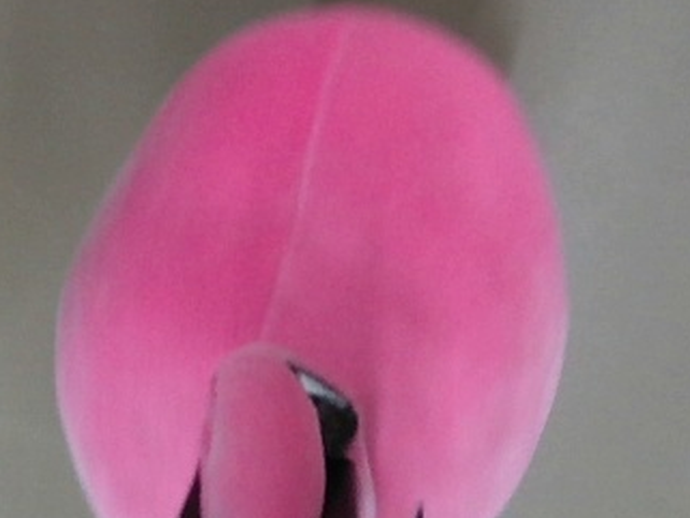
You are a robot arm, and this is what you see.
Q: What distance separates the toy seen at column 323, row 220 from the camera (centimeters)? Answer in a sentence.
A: From the lens, the toy seen at column 323, row 220 is about 16 centimeters away.
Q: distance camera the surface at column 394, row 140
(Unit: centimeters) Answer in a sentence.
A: The surface at column 394, row 140 appears at a camera distance of 18 centimeters.
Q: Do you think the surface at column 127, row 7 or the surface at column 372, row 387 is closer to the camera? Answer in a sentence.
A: Between the surface at column 372, row 387 and the surface at column 127, row 7, the nearer to the camera turns out to be the surface at column 372, row 387.
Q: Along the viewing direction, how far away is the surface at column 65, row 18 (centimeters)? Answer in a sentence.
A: The camera is separated from the surface at column 65, row 18 by 53 centimeters.
